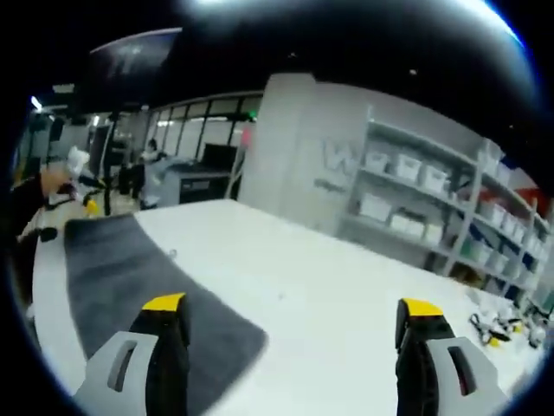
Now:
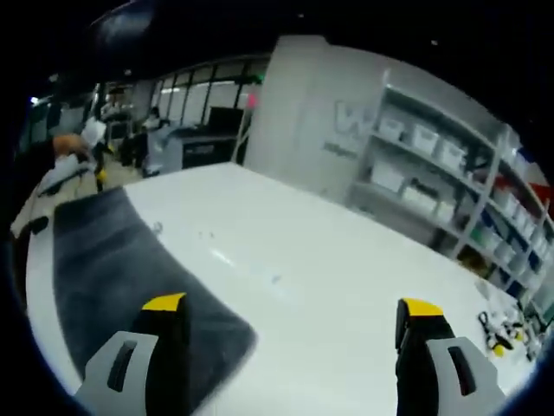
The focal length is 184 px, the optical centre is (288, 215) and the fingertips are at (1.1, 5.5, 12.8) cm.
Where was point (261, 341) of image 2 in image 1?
[273, 342]
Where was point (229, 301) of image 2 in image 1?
[242, 310]
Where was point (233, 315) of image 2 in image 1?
[246, 320]
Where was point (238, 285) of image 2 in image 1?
[248, 299]
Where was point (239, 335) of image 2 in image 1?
[254, 336]
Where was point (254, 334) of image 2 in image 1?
[267, 335]
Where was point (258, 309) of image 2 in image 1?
[268, 317]
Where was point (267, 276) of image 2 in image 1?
[273, 293]
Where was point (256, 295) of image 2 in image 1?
[265, 306]
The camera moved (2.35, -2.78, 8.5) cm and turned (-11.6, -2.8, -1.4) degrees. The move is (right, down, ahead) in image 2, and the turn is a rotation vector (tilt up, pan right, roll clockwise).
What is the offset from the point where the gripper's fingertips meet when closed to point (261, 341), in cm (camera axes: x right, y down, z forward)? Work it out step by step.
Match in image 1: (273, 342)
Lens distortion: noticeable, but triangulation still works here
Corrected for the turn = (273, 342) rotated by (11.6, 2.8, 1.4) degrees = (281, 293)
Parallax in y = 293 - 341 = -48 px
Pixels from centre = 293 - 215 = 78 px
Depth = (focal length * move down - pixels from centre * move ahead) / parallax = (184 * (-2.78) - 78 * 8.5) / (-48) = (-511.52 - 663) / (-48) = -1174.52 / (-48) = 24.5 cm
Right of the camera ≈ -4.4 cm
Down from the camera ≈ 20.4 cm
Offset = (right, down, depth) - fingertips = (-4.4, 20.4, 24.5) - (1.1, 5.5, 12.8) = (-5.5, 14.9, 11.7) cm
Is that point where the fingertips would close? no
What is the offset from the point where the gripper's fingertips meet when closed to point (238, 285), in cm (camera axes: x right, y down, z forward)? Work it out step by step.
Match in image 1: (248, 299)
Lens distortion: too large to triangulate
Depth ≈ 33.1 cm
Right of the camera ≈ -9.8 cm
Down from the camera ≈ 13.6 cm
Offset = (right, down, depth) - fingertips = (-9.8, 13.6, 33.1) - (1.1, 5.5, 12.8) = (-10.9, 8.1, 20.3) cm
Is that point where the fingertips would close? no
